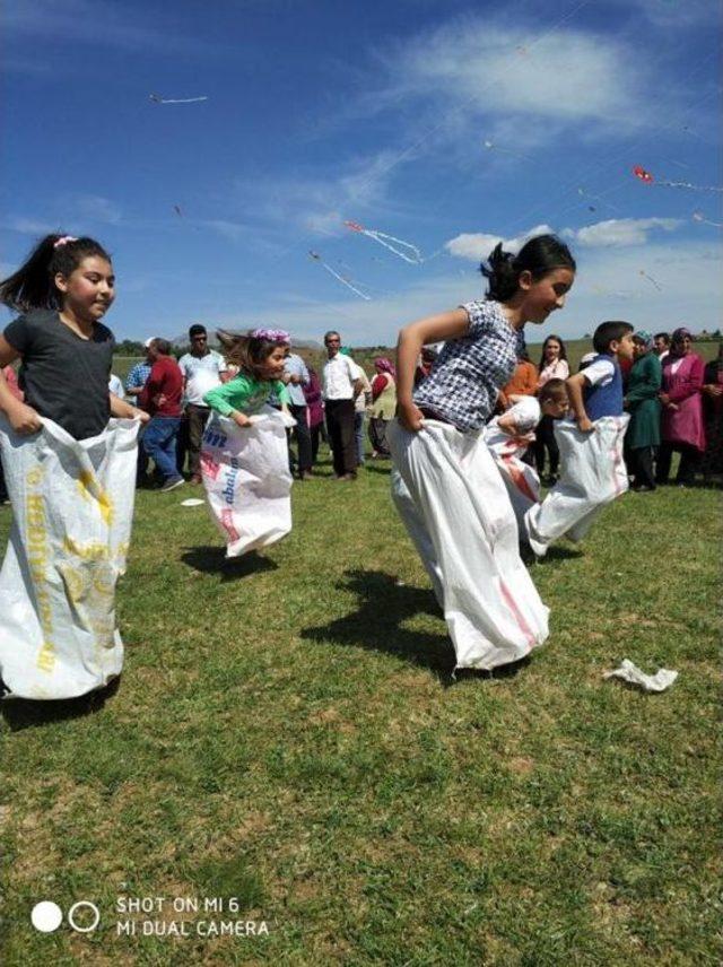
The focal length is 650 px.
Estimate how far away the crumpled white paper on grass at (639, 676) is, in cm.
329.7
